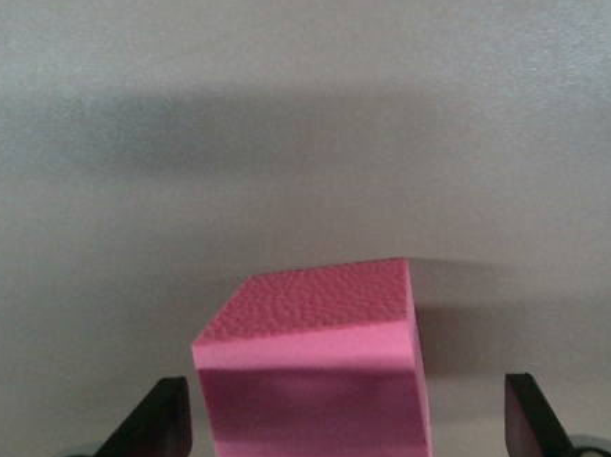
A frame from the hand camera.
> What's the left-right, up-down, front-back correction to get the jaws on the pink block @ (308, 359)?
Left 0.009m, up 0.019m, back 0.026m
